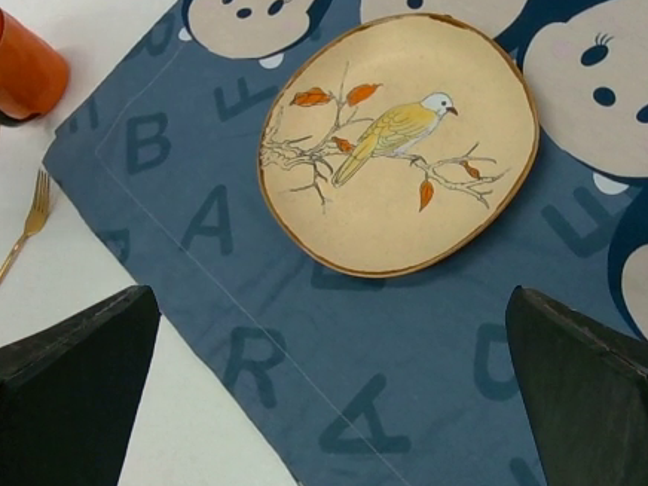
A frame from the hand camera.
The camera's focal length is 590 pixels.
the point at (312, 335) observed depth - 16.2 inches
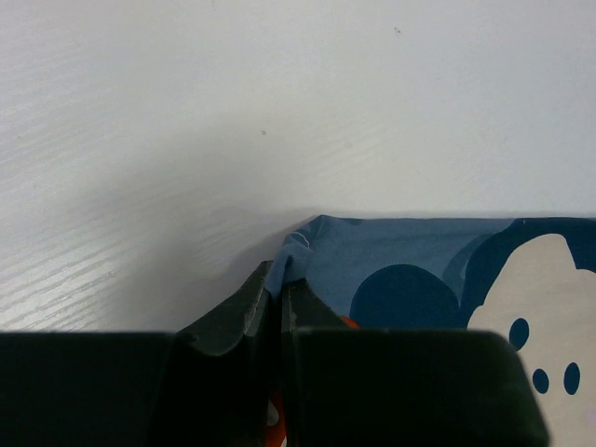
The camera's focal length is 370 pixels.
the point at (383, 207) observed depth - 7.0 inches
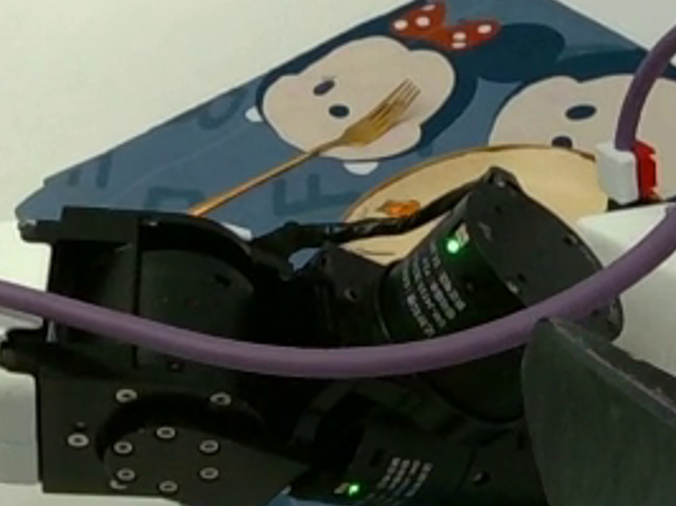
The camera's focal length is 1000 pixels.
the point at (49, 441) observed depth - 10.6 inches
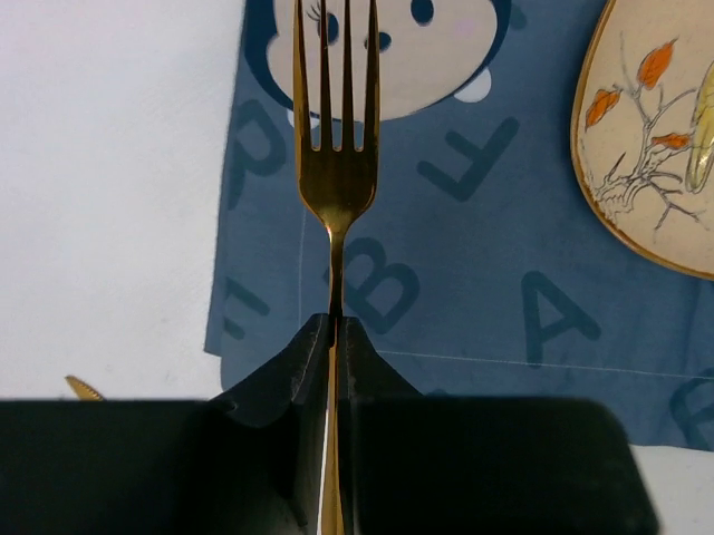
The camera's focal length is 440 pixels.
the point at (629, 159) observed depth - 9.9 inches
